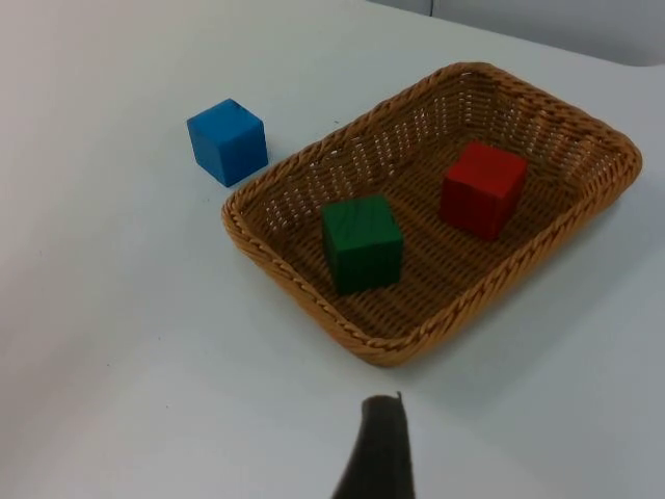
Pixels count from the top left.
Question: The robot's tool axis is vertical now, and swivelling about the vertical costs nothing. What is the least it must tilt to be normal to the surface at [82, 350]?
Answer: around 0 degrees

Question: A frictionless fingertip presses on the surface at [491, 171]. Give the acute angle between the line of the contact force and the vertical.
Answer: around 1 degree

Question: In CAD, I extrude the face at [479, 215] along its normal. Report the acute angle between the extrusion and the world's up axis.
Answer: around 89 degrees

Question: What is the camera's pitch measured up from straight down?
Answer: around 42 degrees

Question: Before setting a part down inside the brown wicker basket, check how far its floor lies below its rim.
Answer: around 5.5 centimetres

